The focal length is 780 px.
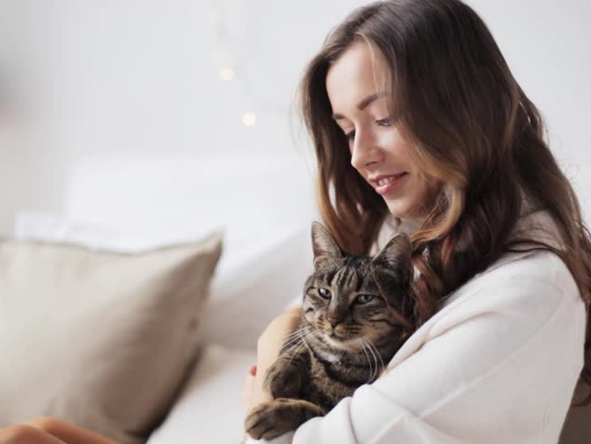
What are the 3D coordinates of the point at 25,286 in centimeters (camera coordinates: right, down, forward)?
(-66, 16, 191)

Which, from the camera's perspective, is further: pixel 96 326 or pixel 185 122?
pixel 185 122

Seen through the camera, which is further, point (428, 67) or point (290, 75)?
point (290, 75)

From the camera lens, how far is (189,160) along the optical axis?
2286 millimetres

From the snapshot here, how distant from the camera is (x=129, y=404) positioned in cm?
176

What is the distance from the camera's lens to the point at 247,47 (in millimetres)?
2254

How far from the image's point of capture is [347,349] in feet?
3.56

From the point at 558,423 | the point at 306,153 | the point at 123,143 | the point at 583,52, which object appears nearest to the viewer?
the point at 558,423

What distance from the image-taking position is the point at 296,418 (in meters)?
1.05

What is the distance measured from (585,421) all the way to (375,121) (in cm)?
56

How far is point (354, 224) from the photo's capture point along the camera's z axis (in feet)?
4.50

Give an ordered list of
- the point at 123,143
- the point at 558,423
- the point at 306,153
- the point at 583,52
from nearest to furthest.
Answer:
the point at 558,423 < the point at 583,52 < the point at 306,153 < the point at 123,143

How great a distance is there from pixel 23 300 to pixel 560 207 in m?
1.30

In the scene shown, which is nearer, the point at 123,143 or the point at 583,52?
the point at 583,52

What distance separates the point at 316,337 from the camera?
1117 mm

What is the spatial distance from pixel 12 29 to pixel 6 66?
13cm

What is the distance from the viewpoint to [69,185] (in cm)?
266

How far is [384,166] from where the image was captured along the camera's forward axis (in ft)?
3.84

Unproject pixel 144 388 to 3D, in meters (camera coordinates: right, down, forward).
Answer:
(-0.34, 0.37, 1.77)

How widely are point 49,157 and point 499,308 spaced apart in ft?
7.19

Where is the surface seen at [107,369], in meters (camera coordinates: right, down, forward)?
(-0.42, 0.33, 1.76)

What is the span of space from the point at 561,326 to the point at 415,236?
0.25m

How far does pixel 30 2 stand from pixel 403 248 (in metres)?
2.15
